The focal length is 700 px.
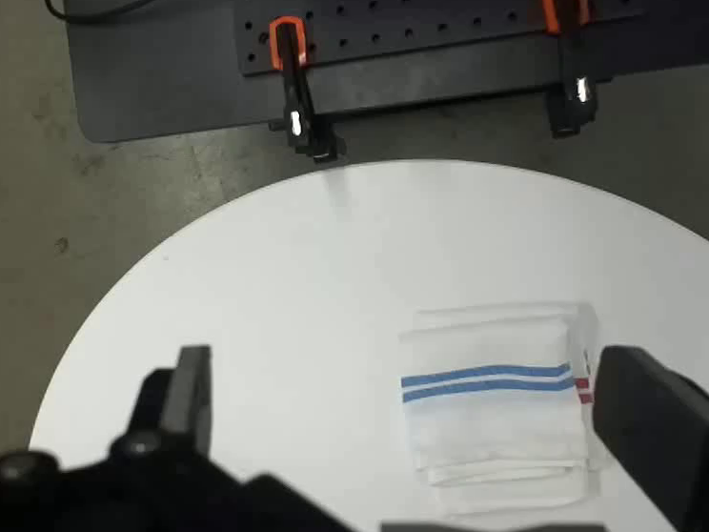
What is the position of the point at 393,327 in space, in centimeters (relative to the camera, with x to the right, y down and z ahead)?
(3.9, 6.4, 72.7)

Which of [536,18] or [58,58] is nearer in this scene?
[536,18]

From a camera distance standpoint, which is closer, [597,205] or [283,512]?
[283,512]

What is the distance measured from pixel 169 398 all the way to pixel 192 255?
2.088 feet

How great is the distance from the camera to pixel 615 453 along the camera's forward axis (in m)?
0.16

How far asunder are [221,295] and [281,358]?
0.10m

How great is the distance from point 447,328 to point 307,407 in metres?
0.17

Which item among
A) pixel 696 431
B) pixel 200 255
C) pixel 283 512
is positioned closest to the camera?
pixel 283 512

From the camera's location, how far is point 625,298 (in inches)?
27.41

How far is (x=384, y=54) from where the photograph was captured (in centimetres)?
68.8

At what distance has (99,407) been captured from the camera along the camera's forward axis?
785mm

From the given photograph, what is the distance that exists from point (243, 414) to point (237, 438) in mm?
29

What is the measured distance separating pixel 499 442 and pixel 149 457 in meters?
0.60

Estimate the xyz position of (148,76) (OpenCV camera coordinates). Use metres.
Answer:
(-0.216, -0.199, 0.720)

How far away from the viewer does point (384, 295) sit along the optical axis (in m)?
0.73

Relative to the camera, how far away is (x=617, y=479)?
0.70 metres

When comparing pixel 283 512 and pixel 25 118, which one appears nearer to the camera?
pixel 283 512

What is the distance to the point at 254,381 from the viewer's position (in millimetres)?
754

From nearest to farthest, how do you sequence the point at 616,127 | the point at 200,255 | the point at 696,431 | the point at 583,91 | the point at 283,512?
the point at 283,512 → the point at 696,431 → the point at 583,91 → the point at 200,255 → the point at 616,127

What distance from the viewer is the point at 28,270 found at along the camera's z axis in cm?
163.6

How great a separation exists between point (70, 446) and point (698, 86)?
1288 mm

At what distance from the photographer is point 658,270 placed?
0.69 m

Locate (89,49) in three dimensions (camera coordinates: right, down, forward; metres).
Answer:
(-0.282, -0.231, 0.725)
